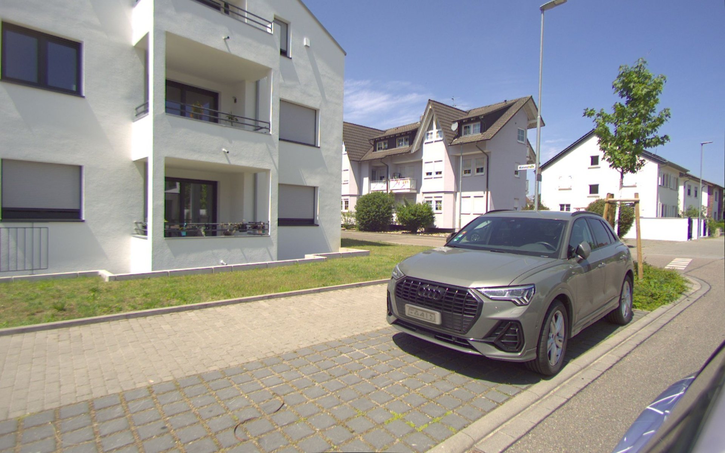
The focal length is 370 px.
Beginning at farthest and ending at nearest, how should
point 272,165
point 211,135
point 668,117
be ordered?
point 272,165 → point 211,135 → point 668,117

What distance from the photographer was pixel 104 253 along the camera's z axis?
368 inches

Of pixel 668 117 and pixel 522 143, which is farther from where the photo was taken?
pixel 522 143

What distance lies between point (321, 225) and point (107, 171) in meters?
7.18

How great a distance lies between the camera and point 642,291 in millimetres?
6859

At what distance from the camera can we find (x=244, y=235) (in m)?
10.4

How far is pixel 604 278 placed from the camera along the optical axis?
455cm

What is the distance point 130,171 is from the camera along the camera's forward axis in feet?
31.9

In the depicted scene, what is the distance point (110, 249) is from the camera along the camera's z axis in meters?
9.45

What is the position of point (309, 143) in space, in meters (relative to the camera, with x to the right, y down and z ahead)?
(-1.80, -2.85, 14.13)

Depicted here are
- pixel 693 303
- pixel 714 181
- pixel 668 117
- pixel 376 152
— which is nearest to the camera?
pixel 693 303

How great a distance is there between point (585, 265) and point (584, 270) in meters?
0.18

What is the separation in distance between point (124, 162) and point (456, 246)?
8964mm

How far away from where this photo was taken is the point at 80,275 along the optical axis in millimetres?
7790

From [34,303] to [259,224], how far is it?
5.97 meters

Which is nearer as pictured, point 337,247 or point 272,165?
point 272,165

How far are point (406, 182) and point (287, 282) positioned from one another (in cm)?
2672

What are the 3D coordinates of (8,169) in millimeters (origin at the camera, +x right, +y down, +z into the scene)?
(-7673, -1109, 8248)

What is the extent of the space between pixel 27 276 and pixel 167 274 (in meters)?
2.40

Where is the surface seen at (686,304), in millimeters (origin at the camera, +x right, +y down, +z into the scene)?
(5939, 1423, 6773)

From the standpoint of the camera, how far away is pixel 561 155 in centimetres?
4042

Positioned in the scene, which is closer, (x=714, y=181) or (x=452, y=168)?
(x=452, y=168)

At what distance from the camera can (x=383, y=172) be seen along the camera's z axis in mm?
37026
